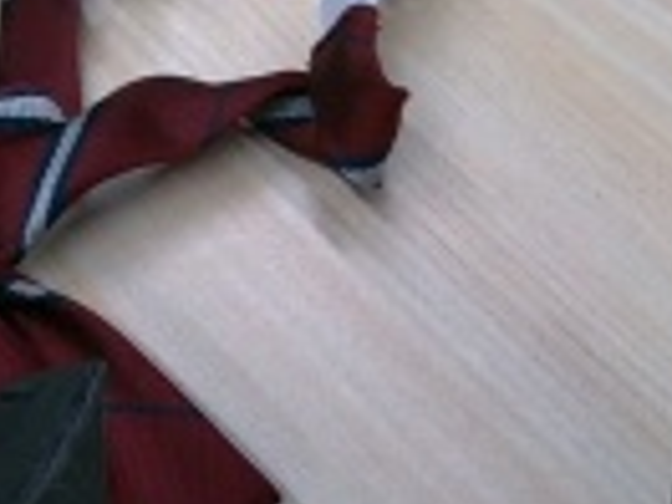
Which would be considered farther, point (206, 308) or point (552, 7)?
point (552, 7)

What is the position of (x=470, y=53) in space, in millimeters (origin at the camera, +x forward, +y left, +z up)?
(177, -21, 31)

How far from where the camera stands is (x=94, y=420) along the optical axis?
9.0cm

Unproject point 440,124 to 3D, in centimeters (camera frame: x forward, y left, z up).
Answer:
(17.0, -1.5, 1.9)

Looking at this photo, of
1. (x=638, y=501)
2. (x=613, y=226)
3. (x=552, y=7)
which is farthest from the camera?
(x=552, y=7)

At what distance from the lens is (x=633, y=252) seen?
6.32 inches

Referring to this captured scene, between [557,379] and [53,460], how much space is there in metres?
0.087

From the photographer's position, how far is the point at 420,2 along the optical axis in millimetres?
182

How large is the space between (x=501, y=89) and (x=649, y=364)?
49mm

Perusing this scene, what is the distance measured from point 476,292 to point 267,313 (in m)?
0.029

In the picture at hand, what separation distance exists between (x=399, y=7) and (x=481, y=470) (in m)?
0.078

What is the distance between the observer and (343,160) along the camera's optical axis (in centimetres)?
15.4

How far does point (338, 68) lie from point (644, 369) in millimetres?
58

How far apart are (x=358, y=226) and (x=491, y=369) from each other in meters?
0.028

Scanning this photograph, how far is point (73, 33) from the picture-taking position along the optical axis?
0.169 metres

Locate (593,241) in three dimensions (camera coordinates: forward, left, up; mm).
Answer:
(161, -37, 1)

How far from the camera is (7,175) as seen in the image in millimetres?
149

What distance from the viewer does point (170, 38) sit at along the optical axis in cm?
17.5

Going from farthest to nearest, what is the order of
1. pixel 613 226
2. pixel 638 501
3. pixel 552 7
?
pixel 552 7 → pixel 613 226 → pixel 638 501

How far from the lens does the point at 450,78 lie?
0.174 meters

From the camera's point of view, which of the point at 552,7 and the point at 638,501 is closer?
the point at 638,501

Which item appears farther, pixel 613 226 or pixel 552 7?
pixel 552 7

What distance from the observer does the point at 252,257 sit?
15.6 centimetres
